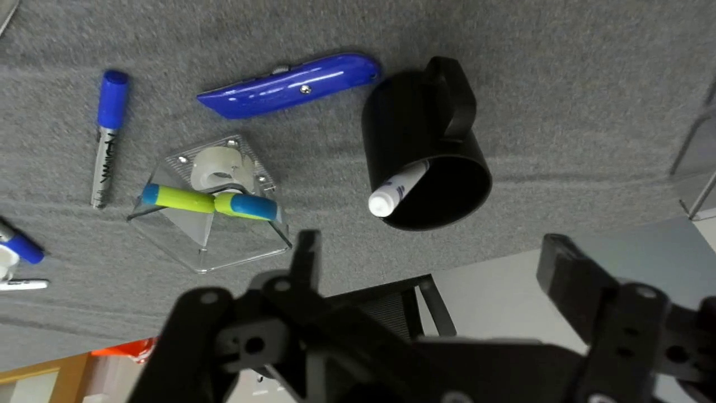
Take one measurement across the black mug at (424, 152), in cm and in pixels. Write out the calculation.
Actual size ≈ 12.5 cm
Opposite edges: (408, 70), (440, 227)
Size in pixels = √((440 - 408)² + (227 - 70)²) = 160 px
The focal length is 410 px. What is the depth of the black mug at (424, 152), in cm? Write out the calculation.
Depth = focal length × actual size / size in pixels = 410 × 12.5 / 160 = 32.0 cm
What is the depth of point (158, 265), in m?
0.524
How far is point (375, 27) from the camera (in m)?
0.302
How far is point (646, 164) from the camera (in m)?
0.464
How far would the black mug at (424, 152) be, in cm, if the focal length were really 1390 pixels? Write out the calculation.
Depth = focal length × actual size / size in pixels = 1390 × 12.5 / 160 = 108.6 cm
